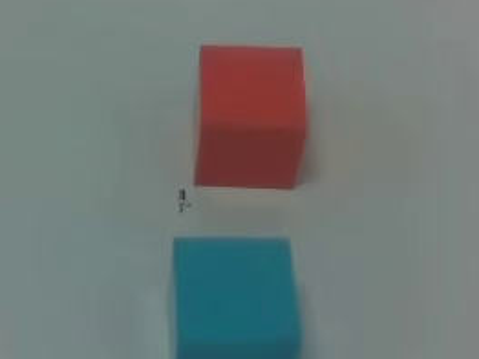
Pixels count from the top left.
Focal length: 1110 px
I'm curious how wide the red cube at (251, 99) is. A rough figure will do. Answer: The red cube at (251, 99) measures 41 millimetres across.
